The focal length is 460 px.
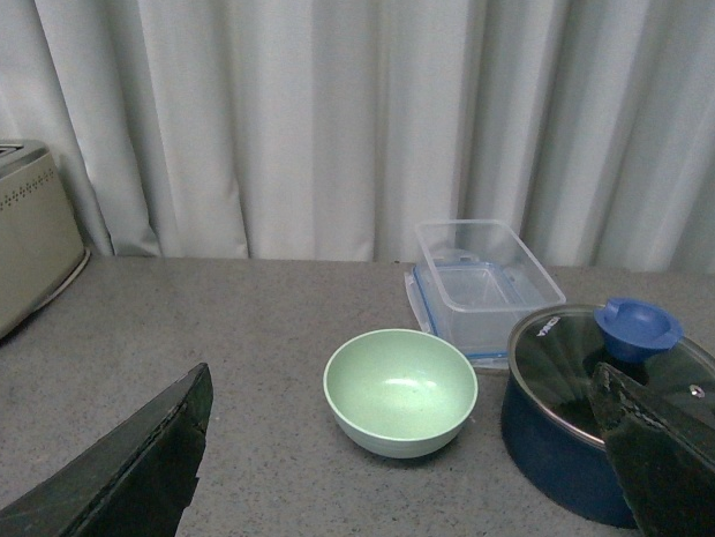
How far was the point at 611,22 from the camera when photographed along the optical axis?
1.776 feet

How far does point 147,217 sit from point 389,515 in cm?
54.1

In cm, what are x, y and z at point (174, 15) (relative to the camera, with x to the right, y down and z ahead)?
(-20.7, -28.7, 51.7)

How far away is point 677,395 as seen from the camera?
0.34 metres

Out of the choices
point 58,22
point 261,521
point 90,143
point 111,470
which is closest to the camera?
point 111,470

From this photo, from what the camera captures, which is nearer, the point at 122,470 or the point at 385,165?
the point at 122,470

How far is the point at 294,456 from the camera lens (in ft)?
1.31

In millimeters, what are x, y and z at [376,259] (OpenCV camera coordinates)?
(30, -14, 721)

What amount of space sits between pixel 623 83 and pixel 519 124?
127 mm

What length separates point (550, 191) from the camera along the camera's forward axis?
673 mm

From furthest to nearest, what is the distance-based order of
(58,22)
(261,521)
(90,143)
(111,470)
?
1. (90,143)
2. (58,22)
3. (261,521)
4. (111,470)

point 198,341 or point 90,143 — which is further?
point 90,143

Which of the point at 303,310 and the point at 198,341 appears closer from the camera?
the point at 198,341

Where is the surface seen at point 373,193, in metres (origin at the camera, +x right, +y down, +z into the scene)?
(0.022, -0.107, 0.656)

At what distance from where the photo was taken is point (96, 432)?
0.43 m

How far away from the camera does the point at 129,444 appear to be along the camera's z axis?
75 millimetres

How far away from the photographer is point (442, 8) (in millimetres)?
530

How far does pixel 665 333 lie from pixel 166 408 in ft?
1.18

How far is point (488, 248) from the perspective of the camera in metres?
0.69

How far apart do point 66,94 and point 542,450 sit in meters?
0.64

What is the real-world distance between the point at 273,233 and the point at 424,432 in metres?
0.39

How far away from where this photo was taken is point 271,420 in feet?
1.43

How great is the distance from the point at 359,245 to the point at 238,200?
189 mm
